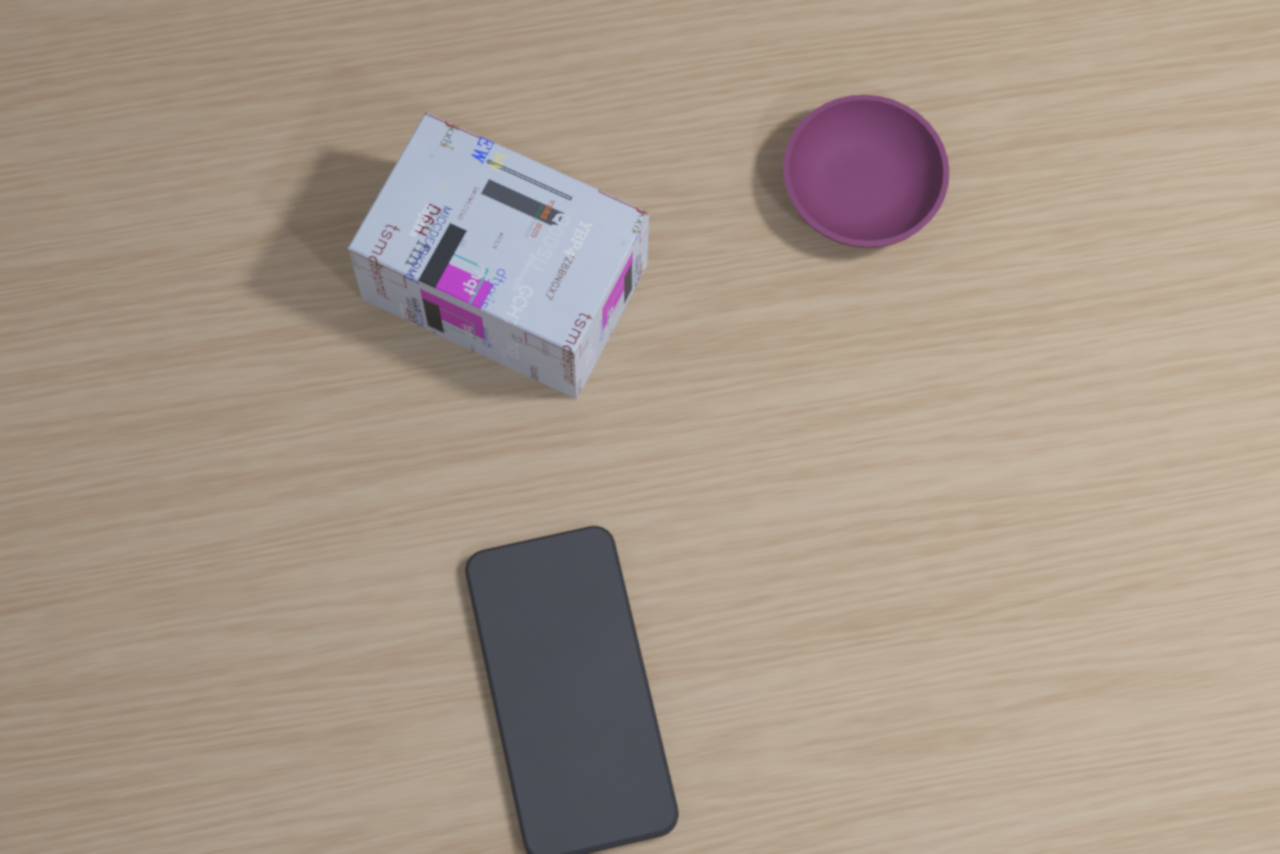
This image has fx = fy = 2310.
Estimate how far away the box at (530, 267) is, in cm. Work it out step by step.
Real size ≈ 13.0 cm
Edges: (377, 196), (623, 310)
Size in the image = √((623 - 377)² + (310 - 196)²) = 271 px
Distance from the camera = focal length · real size / size in the image = 2310 · 13.0 / 271 = 110.8 cm
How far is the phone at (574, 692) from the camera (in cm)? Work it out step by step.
Real size ≈ 7.2 cm
Edges: (494, 710), (646, 676)
Size in the image = √((646 - 494)² + (710 - 676)²) = 156 px
Distance from the camera = focal length · real size / size in the image = 2310 · 7.2 / 156 = 106.6 cm
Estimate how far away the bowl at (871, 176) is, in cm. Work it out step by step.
Real size ≈ 8.0 cm
Edges: (809, 114), (922, 227)
Size in the image = √((922 - 809)² + (227 - 114)²) = 160 px
Distance from the camera = focal length · real size / size in the image = 2310 · 8.0 / 160 = 115.5 cm
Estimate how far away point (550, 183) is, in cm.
108.2
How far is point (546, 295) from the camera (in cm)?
106.4
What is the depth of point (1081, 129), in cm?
116.7
